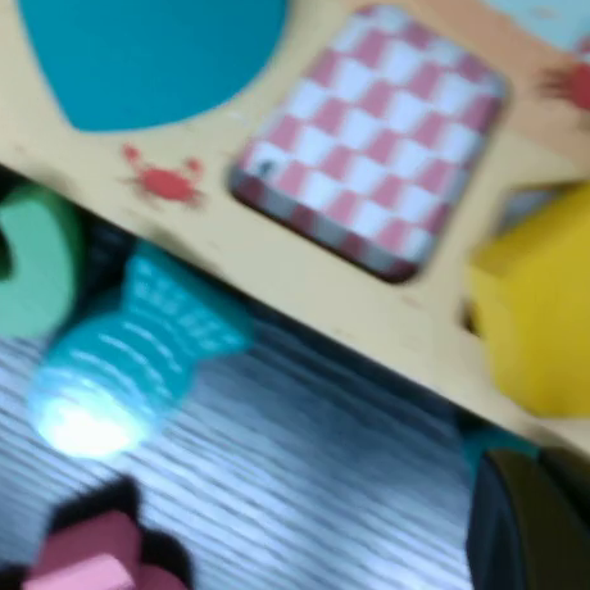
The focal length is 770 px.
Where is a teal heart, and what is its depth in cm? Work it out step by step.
Location: (139, 50)
Edges: (36, 52), (272, 52)
Size in the image = 272 - 36 = 236 px
True size ≈ 3.2 cm
Depth = focal length * true size / size in the image = 770 * 3.2 / 236 = 10.4 cm
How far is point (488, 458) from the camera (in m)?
0.110
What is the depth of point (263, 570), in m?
0.159
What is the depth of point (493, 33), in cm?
10.8
